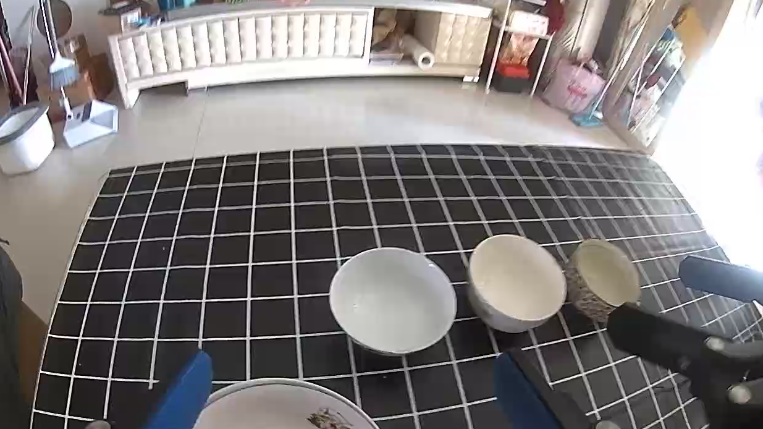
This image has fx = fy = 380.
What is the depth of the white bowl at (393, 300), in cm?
37.3
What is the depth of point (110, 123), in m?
1.35
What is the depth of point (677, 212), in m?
0.56
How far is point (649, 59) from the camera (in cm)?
165.1
